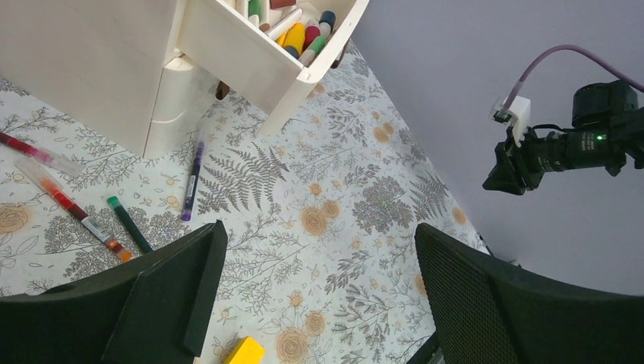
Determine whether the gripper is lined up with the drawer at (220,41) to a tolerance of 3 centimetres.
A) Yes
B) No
B)
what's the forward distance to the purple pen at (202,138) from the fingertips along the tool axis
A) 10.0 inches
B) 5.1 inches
A)
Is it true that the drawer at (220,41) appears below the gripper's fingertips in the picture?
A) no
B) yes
A)
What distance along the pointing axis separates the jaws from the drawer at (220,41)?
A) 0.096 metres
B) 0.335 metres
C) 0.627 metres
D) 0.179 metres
D)
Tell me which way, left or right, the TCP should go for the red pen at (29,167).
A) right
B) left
B)
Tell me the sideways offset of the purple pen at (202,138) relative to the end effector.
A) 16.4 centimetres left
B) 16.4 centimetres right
A)
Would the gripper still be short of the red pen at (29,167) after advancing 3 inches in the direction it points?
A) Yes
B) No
A)
